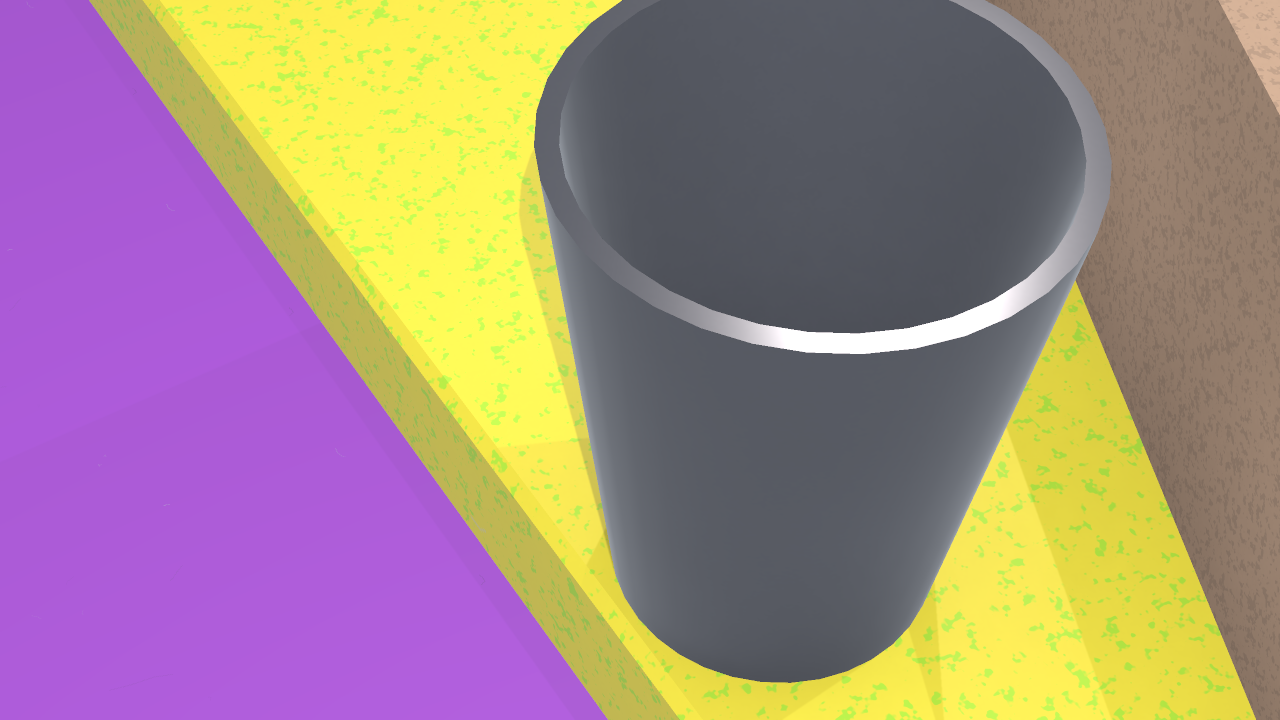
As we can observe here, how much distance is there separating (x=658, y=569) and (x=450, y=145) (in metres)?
0.113

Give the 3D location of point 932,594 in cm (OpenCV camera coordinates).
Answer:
(4.3, 3.4, 30.7)

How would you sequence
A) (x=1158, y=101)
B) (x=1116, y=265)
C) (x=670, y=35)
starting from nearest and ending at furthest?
(x=670, y=35) < (x=1158, y=101) < (x=1116, y=265)

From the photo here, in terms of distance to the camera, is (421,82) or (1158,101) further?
(421,82)

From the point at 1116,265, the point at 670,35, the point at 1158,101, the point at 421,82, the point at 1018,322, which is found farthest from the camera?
the point at 421,82

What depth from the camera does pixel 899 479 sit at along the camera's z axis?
253 millimetres

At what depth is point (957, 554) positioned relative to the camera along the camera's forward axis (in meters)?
0.312

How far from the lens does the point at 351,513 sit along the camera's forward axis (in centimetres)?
107.8

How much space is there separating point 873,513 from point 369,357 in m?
0.127

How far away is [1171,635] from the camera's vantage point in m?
0.304

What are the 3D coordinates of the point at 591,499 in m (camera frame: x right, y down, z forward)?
(-0.007, 0.021, 0.317)

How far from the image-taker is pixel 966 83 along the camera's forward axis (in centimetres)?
27.2

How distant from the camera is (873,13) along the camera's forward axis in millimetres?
273

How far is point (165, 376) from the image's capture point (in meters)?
1.135

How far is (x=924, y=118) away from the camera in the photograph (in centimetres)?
27.9

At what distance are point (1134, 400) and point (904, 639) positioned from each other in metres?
0.058

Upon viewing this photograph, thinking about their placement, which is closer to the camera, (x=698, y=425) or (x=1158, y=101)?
(x=698, y=425)

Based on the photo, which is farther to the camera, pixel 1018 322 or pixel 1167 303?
pixel 1167 303

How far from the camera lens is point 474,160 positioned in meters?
0.365

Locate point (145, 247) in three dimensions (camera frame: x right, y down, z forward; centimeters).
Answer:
(-28.4, -6.5, 119.8)

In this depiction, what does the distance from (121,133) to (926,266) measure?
3.401ft

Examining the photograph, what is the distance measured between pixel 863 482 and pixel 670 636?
57 mm
